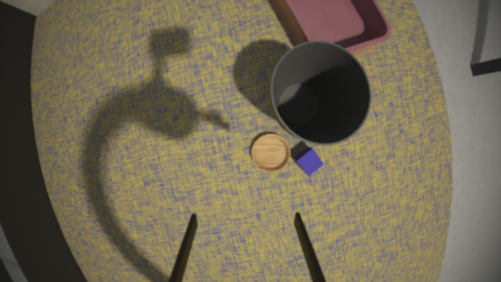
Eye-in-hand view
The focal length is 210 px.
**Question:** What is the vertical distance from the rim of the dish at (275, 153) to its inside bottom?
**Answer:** roughly 7 millimeters

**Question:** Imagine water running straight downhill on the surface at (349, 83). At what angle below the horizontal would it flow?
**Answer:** roughly 87°

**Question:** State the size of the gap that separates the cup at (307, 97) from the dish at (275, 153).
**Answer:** roughly 18 millimeters

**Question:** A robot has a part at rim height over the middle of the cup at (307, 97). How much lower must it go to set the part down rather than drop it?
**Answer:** roughly 114 millimeters

